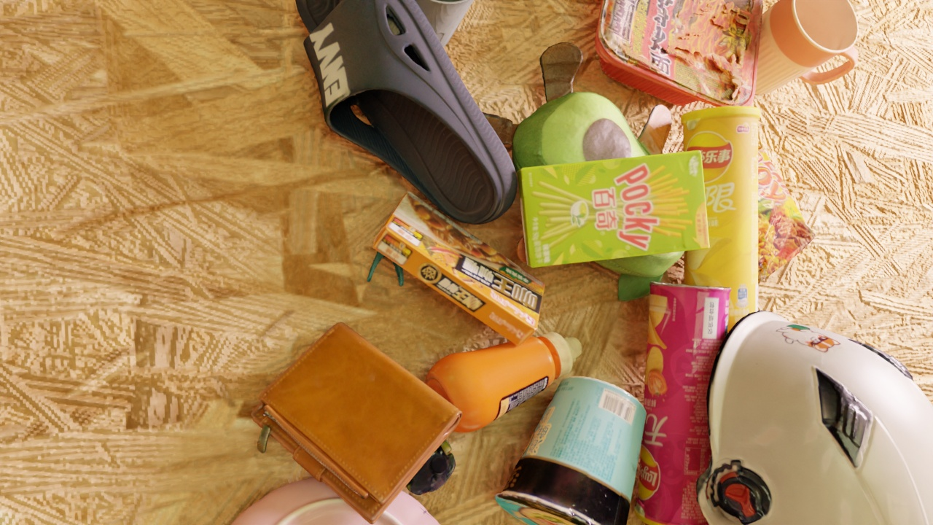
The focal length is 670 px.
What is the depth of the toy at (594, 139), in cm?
62.8
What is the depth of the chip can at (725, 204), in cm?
64.5
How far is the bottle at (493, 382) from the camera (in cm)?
58.2
